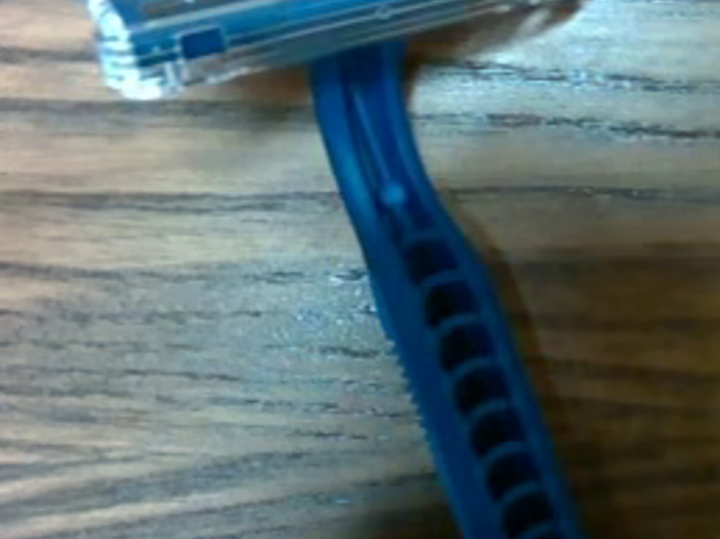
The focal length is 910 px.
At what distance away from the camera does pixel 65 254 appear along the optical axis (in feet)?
0.340

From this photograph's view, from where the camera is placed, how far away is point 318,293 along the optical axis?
0.324ft

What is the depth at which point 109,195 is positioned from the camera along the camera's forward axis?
102 millimetres

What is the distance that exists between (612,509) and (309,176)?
0.158 feet

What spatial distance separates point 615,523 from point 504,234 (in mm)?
34

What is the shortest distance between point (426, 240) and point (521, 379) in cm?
1.7

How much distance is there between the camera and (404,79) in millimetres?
95

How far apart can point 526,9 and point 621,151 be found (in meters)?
0.017

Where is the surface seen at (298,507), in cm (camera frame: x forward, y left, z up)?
(10.1, 0.6, -2.6)

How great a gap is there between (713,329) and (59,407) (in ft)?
0.232

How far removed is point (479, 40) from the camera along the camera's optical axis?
9.3cm

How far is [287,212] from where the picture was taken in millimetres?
99

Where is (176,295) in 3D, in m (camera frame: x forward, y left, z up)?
(0.102, 0.019, -0.003)

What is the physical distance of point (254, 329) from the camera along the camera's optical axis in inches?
3.95

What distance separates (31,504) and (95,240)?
1.19 inches

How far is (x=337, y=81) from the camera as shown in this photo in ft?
0.308

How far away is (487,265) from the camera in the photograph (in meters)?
0.095

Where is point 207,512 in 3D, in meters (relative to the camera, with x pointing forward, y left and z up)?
(0.103, 0.016, -0.027)
